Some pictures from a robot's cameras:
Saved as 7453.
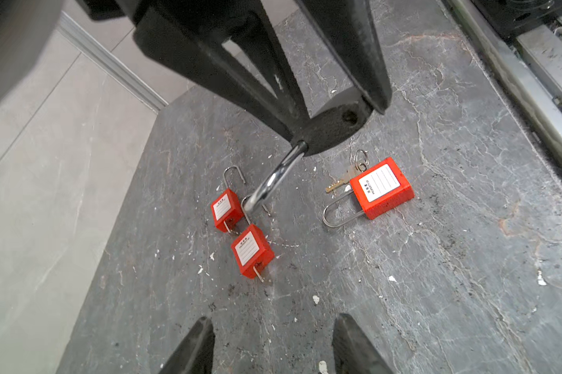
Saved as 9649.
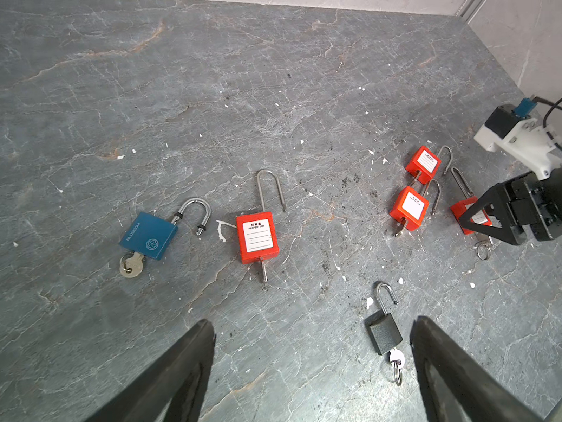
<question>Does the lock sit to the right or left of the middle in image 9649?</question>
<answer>right</answer>
